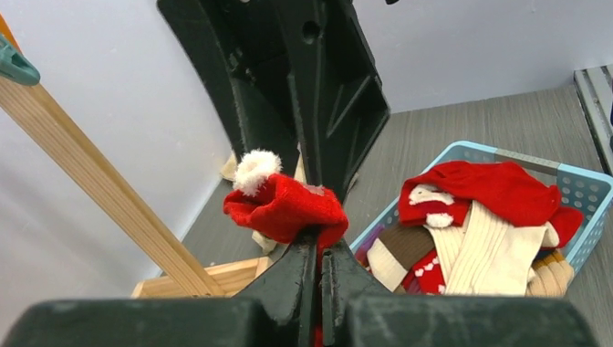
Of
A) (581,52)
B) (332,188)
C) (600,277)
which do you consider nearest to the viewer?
(332,188)

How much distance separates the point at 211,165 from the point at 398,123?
0.424 metres

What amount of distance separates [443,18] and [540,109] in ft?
0.767

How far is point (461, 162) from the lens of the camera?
1.560 feet

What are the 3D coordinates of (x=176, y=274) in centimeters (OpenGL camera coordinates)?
(-18.4, -14.4, -56.3)

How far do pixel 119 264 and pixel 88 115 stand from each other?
0.254 m

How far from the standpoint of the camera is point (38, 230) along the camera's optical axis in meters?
0.577

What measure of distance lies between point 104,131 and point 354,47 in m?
0.620

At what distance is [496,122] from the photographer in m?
0.686

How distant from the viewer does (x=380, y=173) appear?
0.700 metres

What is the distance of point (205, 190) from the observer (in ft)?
2.872

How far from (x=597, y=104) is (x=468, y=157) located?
0.274 metres

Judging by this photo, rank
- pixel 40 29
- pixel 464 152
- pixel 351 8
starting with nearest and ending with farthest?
pixel 351 8, pixel 464 152, pixel 40 29

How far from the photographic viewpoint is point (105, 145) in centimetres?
68.2

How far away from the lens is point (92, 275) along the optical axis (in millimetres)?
637

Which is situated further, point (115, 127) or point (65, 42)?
point (115, 127)

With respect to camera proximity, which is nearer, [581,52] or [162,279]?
[162,279]

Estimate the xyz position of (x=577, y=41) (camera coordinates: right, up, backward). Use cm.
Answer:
(47.6, 23.1, -67.0)

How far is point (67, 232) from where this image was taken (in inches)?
24.02

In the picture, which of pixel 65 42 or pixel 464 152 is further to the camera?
pixel 65 42

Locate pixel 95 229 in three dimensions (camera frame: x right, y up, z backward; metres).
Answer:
(-0.342, -0.092, -0.650)

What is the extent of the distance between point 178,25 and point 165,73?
2.252 ft

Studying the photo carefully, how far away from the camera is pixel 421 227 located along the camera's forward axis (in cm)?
43.6
